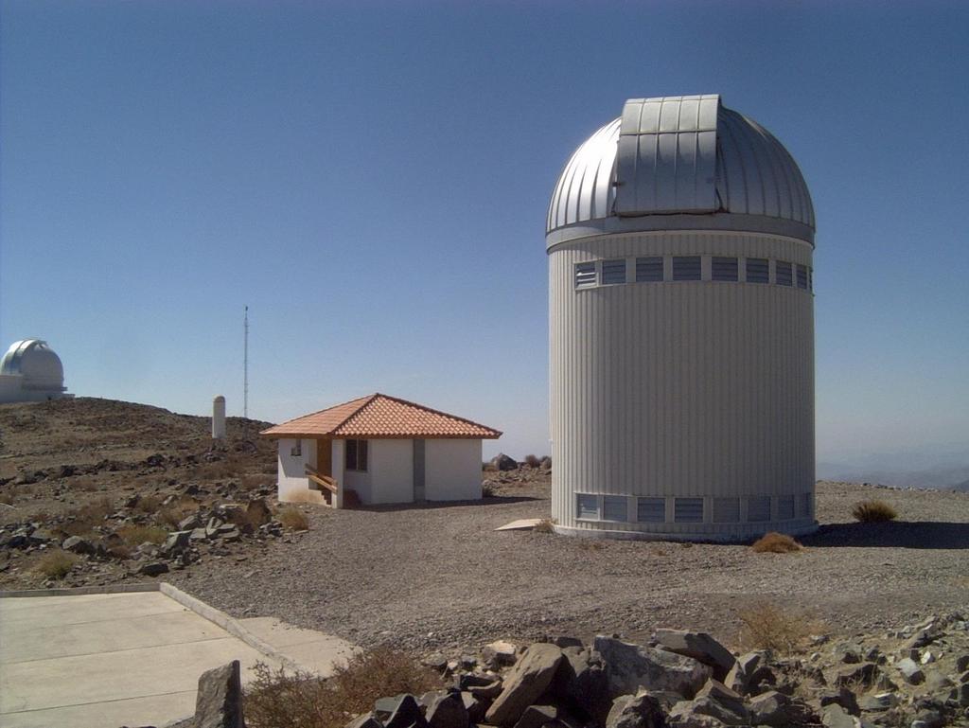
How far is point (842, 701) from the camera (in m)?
6.941
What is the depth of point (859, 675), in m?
7.598
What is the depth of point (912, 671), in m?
7.480
